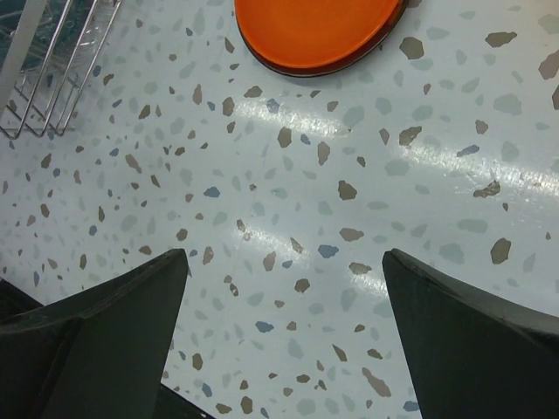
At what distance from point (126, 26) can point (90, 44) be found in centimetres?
6.0

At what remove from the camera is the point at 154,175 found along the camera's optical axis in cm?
38.7

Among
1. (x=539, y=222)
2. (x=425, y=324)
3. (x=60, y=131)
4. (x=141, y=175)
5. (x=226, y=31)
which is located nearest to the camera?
(x=425, y=324)

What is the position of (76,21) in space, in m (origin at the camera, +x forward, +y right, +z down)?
(0.401, -0.248, -0.229)

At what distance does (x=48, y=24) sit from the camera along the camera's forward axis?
0.334 meters

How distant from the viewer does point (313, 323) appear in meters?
0.321

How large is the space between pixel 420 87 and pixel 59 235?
468 millimetres

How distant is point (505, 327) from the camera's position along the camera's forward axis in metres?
0.066

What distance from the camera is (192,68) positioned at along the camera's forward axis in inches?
14.20

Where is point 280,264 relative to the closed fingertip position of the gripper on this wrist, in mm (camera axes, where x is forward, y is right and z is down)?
(182, -4, 29)

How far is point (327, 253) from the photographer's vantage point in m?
0.313

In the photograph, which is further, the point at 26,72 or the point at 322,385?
the point at 26,72

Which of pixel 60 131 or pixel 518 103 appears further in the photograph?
pixel 60 131

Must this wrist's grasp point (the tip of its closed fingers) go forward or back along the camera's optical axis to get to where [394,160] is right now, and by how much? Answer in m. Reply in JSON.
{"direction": "forward", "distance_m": 0.137}

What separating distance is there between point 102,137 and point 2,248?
26.3 cm

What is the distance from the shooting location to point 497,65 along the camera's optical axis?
0.835 ft

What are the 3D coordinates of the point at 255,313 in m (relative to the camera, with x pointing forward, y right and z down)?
(0.344, -0.031, 0.099)

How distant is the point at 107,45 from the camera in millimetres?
406

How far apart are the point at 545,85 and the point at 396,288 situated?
0.219 m

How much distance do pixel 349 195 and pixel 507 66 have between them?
0.496 ft

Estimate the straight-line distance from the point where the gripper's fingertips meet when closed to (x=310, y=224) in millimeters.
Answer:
170

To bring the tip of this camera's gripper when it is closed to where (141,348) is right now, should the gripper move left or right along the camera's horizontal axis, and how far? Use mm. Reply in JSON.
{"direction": "left", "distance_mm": 43}

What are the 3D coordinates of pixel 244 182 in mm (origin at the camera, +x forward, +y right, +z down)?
(343, -42, -32)

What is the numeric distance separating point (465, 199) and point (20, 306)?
1.909 feet

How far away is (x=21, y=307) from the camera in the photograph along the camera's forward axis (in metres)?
0.484

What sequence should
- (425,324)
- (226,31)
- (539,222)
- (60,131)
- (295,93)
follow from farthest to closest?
(60,131), (226,31), (295,93), (539,222), (425,324)

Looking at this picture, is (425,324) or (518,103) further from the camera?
(518,103)
